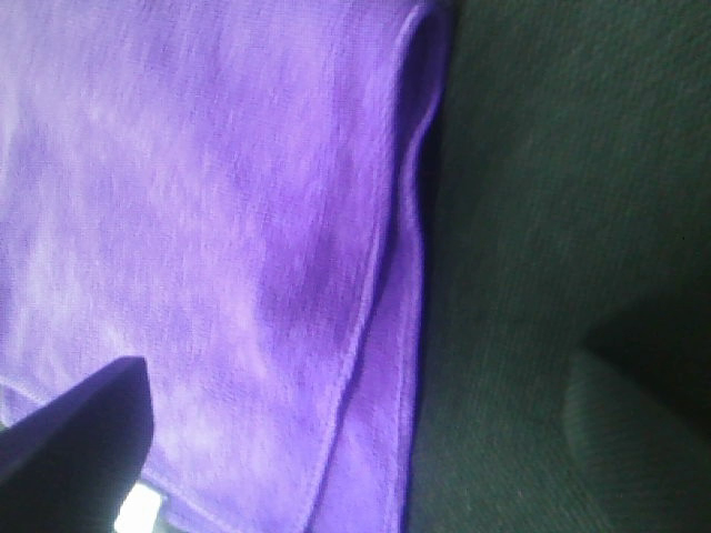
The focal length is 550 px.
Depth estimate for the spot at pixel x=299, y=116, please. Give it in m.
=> 0.130 meters
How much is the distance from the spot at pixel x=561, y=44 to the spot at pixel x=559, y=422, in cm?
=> 7.8 centimeters
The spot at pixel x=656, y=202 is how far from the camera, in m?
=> 0.104 meters
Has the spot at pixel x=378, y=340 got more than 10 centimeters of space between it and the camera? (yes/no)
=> Yes
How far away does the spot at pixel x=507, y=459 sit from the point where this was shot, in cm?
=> 12.8 centimeters
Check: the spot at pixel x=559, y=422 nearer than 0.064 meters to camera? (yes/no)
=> No
